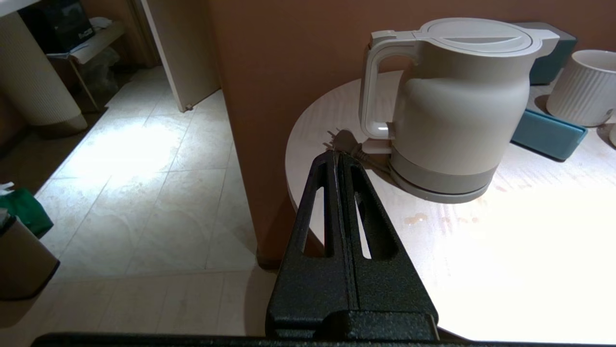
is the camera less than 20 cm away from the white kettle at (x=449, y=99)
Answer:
No
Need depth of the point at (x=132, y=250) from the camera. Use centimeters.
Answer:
Looks like 132.4 cm.
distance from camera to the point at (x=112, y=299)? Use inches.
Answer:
Looks like 46.1 in.
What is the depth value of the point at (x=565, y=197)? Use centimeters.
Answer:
Depth: 39.2 cm.
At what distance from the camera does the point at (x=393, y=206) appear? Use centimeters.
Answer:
It's about 39.1 cm away.
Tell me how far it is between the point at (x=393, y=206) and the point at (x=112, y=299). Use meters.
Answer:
~1.226 m
